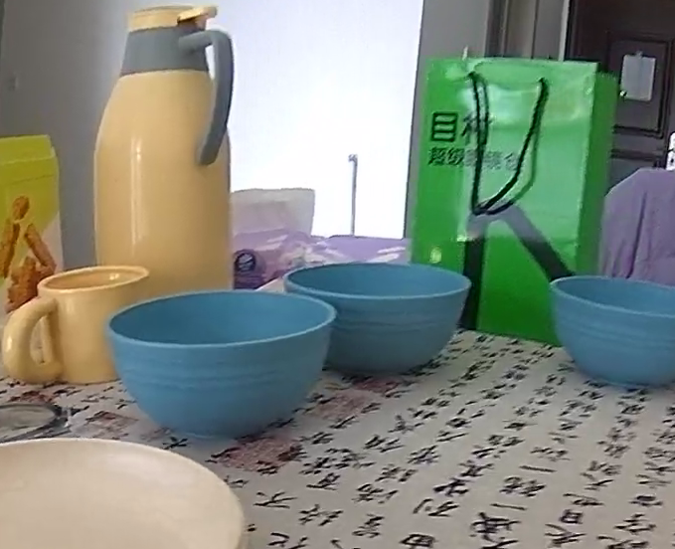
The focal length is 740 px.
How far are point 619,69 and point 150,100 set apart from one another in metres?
4.628

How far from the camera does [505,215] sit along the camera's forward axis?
69.5 centimetres

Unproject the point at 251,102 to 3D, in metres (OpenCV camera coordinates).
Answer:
(-0.416, -0.797, 3.355)

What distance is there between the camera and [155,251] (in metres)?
0.696

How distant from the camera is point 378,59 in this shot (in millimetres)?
3035

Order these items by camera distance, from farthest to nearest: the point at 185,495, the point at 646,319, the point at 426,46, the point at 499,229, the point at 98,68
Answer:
the point at 98,68 → the point at 426,46 → the point at 499,229 → the point at 646,319 → the point at 185,495

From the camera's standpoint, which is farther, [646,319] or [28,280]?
[28,280]

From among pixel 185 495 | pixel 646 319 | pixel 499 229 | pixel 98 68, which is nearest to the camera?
pixel 185 495

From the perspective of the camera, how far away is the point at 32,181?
731 millimetres

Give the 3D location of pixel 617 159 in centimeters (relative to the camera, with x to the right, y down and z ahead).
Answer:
(183.1, -83.4, 472.6)

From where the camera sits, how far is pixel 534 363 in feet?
2.035

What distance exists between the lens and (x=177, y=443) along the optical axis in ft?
1.484

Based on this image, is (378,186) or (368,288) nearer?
(368,288)

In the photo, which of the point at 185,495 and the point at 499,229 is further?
the point at 499,229

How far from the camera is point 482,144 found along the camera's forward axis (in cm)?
70.0

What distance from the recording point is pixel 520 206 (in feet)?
2.257

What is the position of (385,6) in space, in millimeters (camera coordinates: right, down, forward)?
(150, -1138, 2989)

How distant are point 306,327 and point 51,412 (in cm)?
18.5

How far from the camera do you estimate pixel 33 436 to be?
18.00 inches

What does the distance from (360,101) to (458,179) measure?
2.466 meters

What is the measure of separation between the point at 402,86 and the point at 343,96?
0.268 m

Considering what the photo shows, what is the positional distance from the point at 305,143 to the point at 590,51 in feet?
8.304

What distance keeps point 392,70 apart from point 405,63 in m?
0.062
